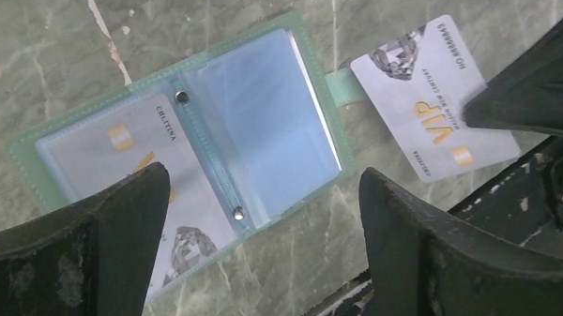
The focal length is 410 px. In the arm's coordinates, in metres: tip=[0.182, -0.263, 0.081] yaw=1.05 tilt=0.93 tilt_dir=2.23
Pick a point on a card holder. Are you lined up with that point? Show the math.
Card holder: pixel (229, 117)
Spot straight below the gripper: (210, 153)
Error right in the picture ~ 0.009 m
Error up in the picture ~ 0.018 m
Picture right, in the arm's axes = (cos(yaw), sin(yaw)) = (cos(1.05), sin(1.05)) = (0.498, 0.867)
Picture up, in the arm's axes = (-sin(yaw), cos(yaw)) = (-0.867, 0.498)
Move = error right * picture right + error up * picture up = 0.009 * (0.498, 0.867) + 0.018 * (-0.867, 0.498) = (-0.011, 0.017) m
Target = tip + move = (0.182, -0.263) + (-0.011, 0.017) = (0.171, -0.246) m
Length of the move = sqrt((-0.011)**2 + 0.017**2) = 0.02025 m
Lined up (within 0.02 m)? 0.02025 >= 0.02, so no
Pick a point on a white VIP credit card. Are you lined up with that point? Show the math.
White VIP credit card: pixel (419, 78)
Spot straight below the gripper: (210, 153)
Error right in the picture ~ 0.093 m
Error up in the picture ~ 0.039 m
Picture right, in the arm's axes = (cos(yaw), sin(yaw)) = (cos(1.05), sin(1.05)) = (0.498, 0.867)
Picture up, in the arm's axes = (-sin(yaw), cos(yaw)) = (-0.867, 0.498)
Move = error right * picture right + error up * picture up = 0.093 * (0.498, 0.867) + 0.039 * (-0.867, 0.498) = (0.013, 0.100) m
Target = tip + move = (0.182, -0.263) + (0.013, 0.100) = (0.195, -0.163) m
Length of the move = sqrt(0.013**2 + 0.100**2) = 0.101 m
Lined up (within 0.02 m)? 0.101 >= 0.02, so no
